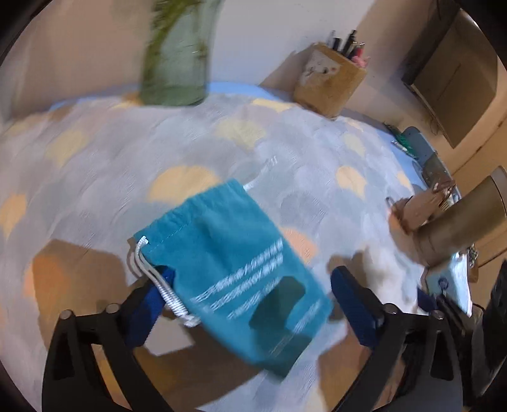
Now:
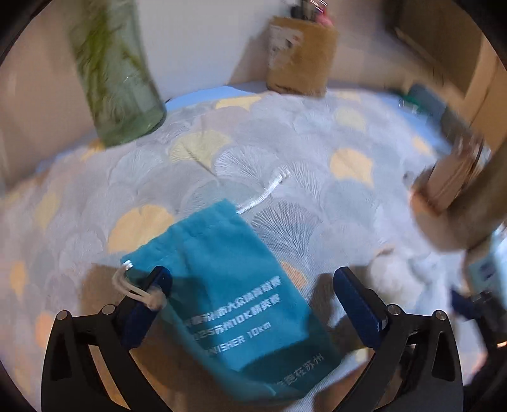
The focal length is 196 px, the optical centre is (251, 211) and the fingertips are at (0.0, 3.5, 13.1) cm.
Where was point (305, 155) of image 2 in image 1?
[320, 162]
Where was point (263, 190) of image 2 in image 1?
[289, 180]
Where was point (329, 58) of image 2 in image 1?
[351, 92]
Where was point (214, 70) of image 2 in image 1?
[253, 69]
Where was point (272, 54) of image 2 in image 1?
[307, 73]
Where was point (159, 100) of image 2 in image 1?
[205, 80]
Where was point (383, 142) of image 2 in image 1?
[375, 168]
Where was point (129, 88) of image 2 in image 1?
[185, 59]
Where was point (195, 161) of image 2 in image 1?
[237, 142]
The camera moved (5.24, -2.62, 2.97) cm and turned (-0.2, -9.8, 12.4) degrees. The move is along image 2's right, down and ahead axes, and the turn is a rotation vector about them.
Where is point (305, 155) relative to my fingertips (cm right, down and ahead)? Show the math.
Same point in image 1: (320, 162)
Lens distortion: small
Corrected for the turn = (320, 162) rotated by (0.2, 9.8, -12.4) degrees = (347, 139)
Shift in x = 347 - 305 = 42 px
Pixels from centre = 347 - 251 = 96 px
Depth = (focal length * move right - pixels from centre * move ahead) / shift = (196 * 5.24 - 96 * 2.97) / 42 = (1027.04 - 285.12) / 42 = 741.92 / 42 = 17.7 cm
Right of the camera ~ 5.2 cm
Down from the camera ~ -5.4 cm
Offset = (right, down, depth) - fingertips = (5.2, -5.4, 17.7) - (0.0, 3.5, 13.1) = (5.2, -8.9, 4.6) cm
Would closing now pinch that exact spot? no
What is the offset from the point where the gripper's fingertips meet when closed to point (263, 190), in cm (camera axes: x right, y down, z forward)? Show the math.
Same point in image 1: (289, 180)
Lens distortion: small
Corrected for the turn = (289, 180) rotated by (0.2, 9.8, -12.4) degrees = (317, 166)
Shift in x = 317 - 263 = 54 px
Pixels from centre = 317 - 251 = 66 px
Depth = (focal length * move right - pixels from centre * move ahead) / shift = (196 * 5.24 - 66 * 2.97) / 54 = (1027.04 - 196.02) / 54 = 831.02 / 54 = 15.4 cm
Right of the camera = (x - centre x) * depth / focal length = (263 - 251) * 15.4 / 196 = 0.9 cm
Down from the camera = (y - centre y) * depth / focal length = (190 - 211) * 15.4 / 196 = -1.7 cm
Offset = (right, down, depth) - fingertips = (0.9, -1.7, 15.4) - (0.0, 3.5, 13.1) = (0.9, -5.2, 2.3) cm
Would closing now pinch that exact spot? no
